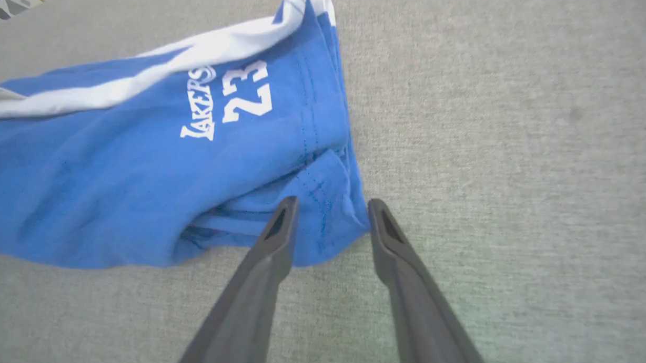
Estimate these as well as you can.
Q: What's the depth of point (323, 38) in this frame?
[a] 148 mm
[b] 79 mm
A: a
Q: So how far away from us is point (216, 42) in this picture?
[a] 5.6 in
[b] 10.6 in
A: a
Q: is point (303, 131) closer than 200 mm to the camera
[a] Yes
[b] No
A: a
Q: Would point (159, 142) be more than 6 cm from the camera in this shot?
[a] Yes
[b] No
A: a
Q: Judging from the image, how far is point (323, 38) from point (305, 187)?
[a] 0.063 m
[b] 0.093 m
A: b
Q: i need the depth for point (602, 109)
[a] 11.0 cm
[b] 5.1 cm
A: a
